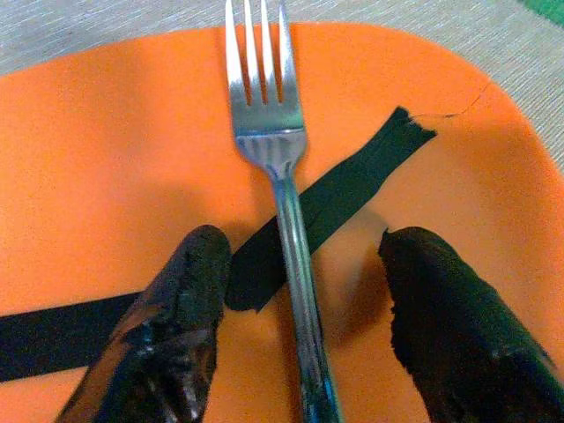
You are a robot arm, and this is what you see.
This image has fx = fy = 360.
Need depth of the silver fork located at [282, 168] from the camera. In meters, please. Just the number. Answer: 0.111
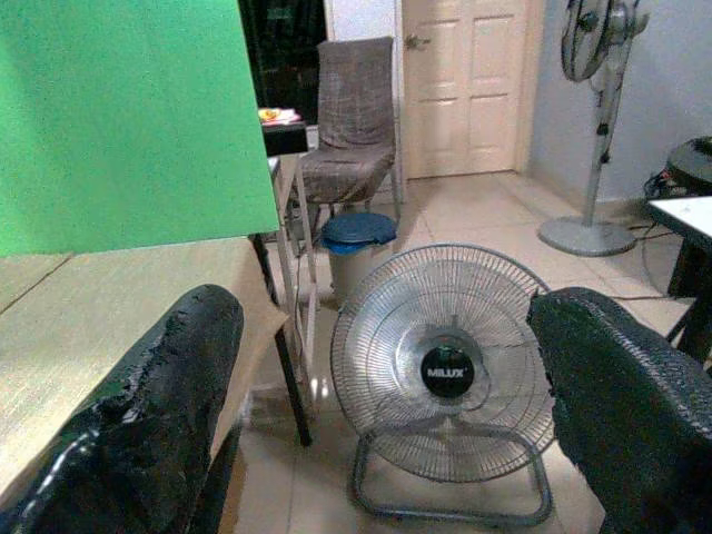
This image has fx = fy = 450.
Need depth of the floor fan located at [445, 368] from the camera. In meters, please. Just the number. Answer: 0.749
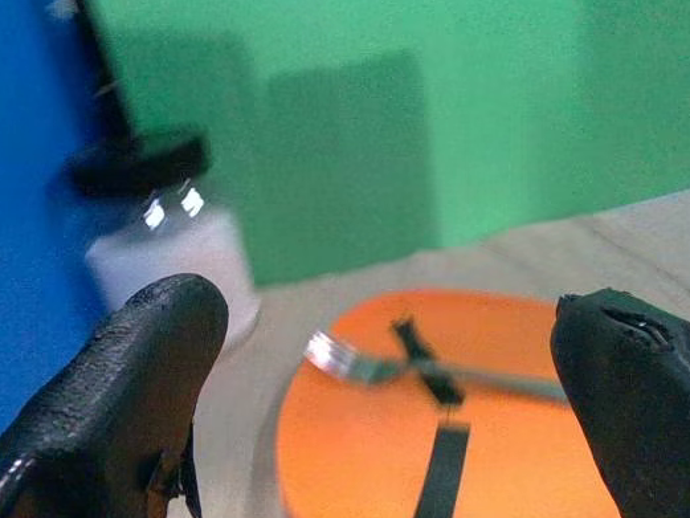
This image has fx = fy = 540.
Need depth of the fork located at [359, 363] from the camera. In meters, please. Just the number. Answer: 0.338
